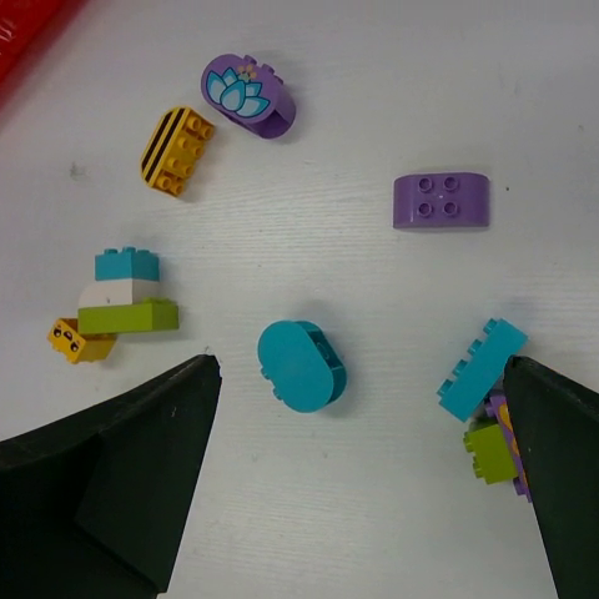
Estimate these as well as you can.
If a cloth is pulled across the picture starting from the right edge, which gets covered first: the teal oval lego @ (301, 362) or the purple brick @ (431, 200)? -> the purple brick
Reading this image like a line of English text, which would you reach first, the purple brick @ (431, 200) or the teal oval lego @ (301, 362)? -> the teal oval lego
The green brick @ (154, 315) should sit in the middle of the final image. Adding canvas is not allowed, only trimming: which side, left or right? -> right
